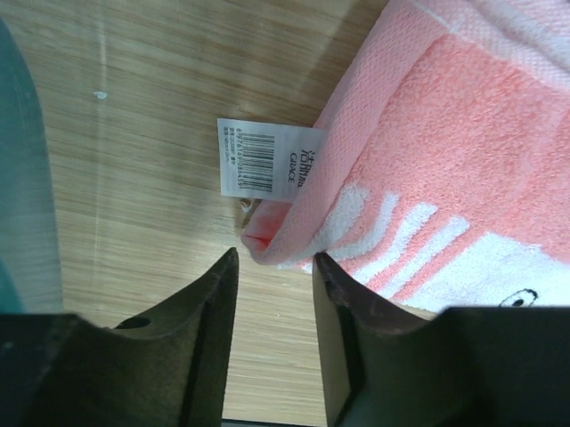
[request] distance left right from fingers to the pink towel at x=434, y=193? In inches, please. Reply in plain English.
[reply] Measured left/right from the fingertips, the pink towel at x=434, y=193 sits 2.3 in to the right.
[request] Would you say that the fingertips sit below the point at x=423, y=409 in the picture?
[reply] No.
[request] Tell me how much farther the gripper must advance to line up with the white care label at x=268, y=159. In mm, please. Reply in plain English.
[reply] For the fingertips to be even with the white care label at x=268, y=159, the arm must advance 15 mm.
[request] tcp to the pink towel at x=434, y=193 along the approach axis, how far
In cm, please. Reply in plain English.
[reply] Looking down the gripper's axis, the fingertips are behind the pink towel at x=434, y=193 by 0.6 cm.
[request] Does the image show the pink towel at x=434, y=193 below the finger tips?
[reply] No.
